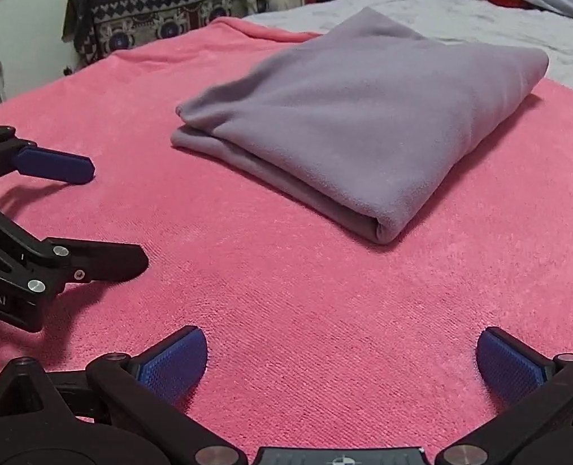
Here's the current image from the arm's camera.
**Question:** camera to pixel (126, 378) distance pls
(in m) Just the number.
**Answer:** 0.082

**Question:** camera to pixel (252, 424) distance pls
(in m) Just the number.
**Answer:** 0.127

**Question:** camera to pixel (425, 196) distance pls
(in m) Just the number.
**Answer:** 0.192

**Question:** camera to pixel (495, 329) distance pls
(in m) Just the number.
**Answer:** 0.126

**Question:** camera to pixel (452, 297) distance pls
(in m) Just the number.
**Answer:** 0.157

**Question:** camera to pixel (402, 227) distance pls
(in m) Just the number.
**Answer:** 0.187

